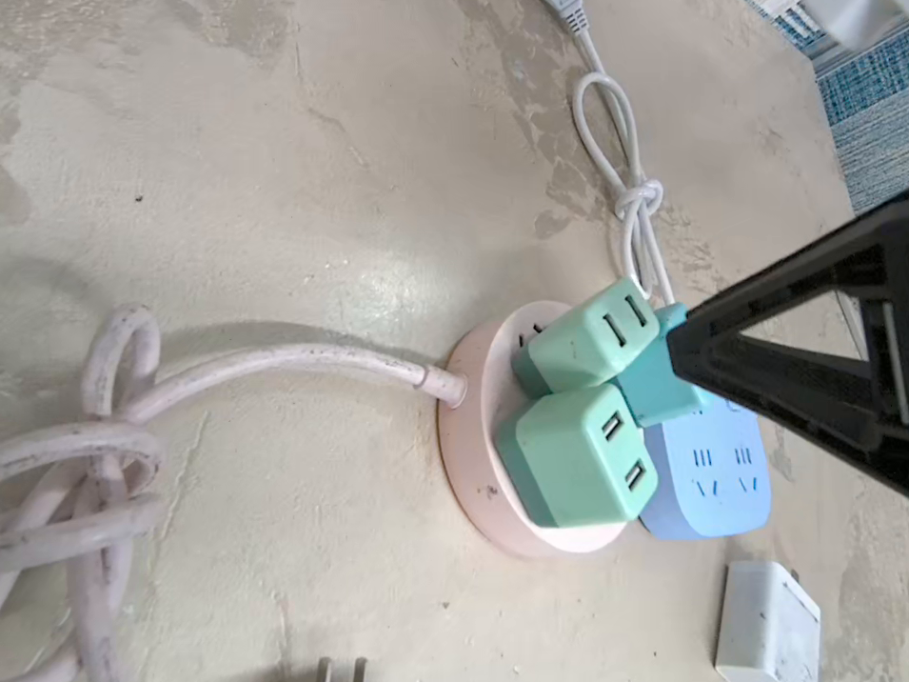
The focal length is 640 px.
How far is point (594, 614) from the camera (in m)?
0.290
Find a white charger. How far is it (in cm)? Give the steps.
Location: (768, 630)
Edges: (717, 634), (819, 647)
Apparent size = sqrt((819 - 717)^2 + (647 - 634)^2) = 103 px
Actual size ≈ 5.8 cm
Distance = focal length * actual size / apparent size = 640 * 5.8 / 103 = 36.0 cm
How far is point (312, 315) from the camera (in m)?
0.240
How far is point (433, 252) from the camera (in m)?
0.289
